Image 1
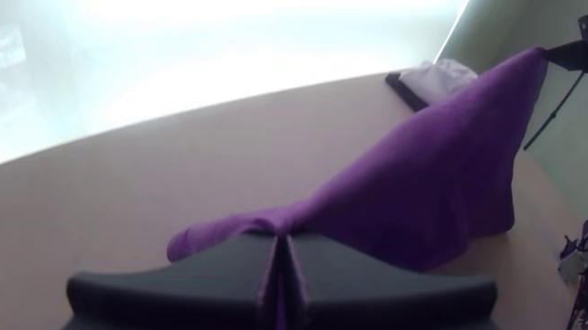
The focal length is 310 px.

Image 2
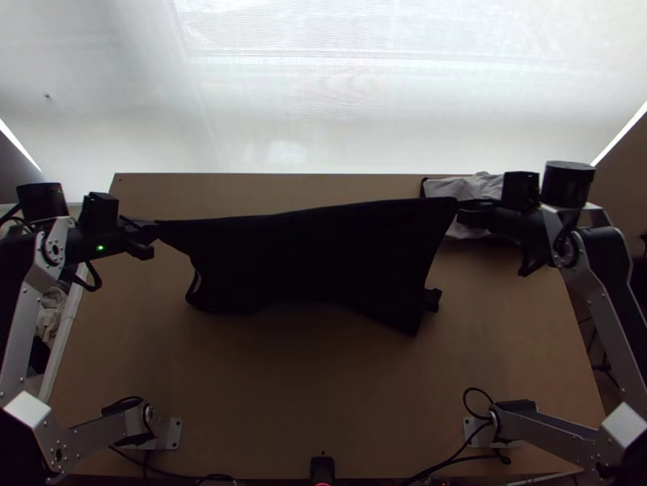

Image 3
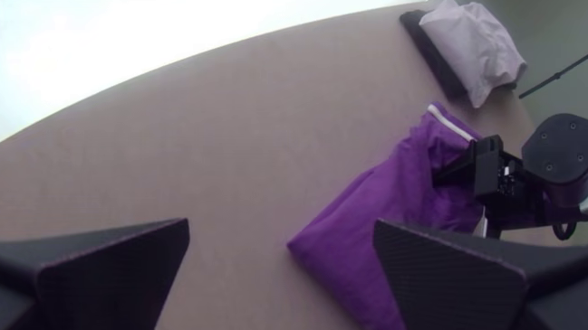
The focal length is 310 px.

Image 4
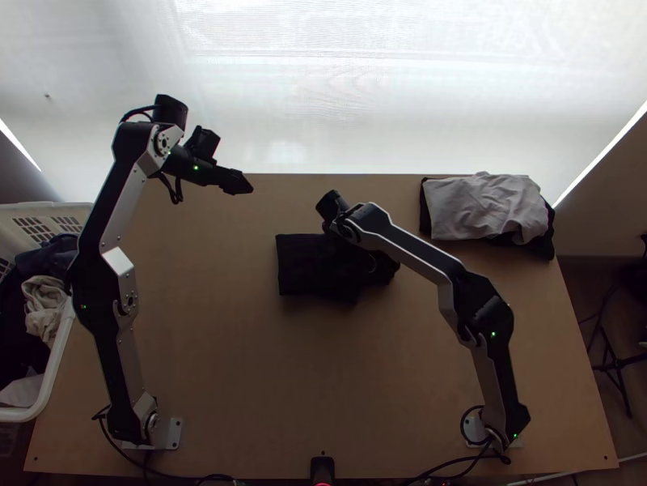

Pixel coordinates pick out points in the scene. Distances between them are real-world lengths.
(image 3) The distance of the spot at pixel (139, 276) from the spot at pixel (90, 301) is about 0.8in.
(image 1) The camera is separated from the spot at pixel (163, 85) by 21.9in.
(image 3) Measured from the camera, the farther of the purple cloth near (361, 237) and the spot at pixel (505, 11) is the spot at pixel (505, 11).
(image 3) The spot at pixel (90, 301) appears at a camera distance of 2.0in.
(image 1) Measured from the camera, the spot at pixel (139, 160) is 15.7in away.
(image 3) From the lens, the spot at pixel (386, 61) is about 17.6in away.
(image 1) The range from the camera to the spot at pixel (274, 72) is 28.2in.
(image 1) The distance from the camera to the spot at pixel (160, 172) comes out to 15.7in.
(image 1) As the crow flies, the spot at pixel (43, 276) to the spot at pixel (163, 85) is 16.4in.
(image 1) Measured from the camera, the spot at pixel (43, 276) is 10.1in away.
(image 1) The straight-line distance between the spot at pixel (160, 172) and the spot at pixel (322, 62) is 21.4in.
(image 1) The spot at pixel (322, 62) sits 31.0in from the camera.
